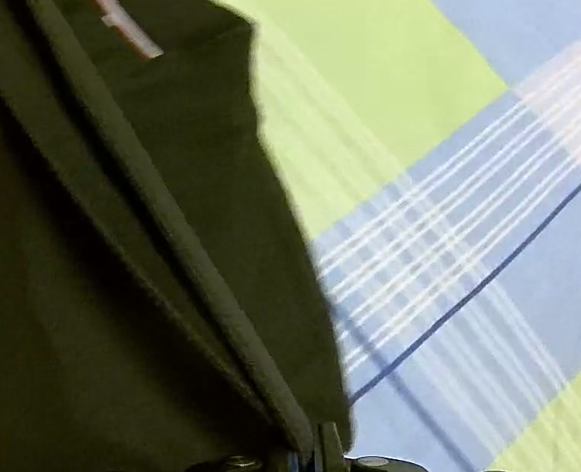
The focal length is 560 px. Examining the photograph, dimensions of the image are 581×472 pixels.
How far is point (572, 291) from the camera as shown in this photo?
28.2cm

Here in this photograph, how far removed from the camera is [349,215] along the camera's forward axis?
0.274 meters

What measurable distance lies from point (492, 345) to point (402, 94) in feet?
0.460

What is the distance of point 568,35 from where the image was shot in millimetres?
325

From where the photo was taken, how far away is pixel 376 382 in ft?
0.840

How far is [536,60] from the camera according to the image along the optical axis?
31.5cm

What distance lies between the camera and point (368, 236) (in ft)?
0.896

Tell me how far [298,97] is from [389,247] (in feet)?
0.295

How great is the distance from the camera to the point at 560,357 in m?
0.272

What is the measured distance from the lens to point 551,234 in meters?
0.288

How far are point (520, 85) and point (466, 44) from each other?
4.0cm

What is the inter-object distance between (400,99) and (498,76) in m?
0.067

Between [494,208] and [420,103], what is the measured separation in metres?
0.069

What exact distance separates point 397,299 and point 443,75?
13.2 centimetres

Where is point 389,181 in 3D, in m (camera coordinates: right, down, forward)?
(0.049, -0.028, 0.281)

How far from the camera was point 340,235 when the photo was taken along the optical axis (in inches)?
10.68

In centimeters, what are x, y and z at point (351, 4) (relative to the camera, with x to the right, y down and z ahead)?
(3.4, -13.4, 30.5)

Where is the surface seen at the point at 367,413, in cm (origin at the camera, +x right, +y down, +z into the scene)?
(3.6, 8.2, 25.2)
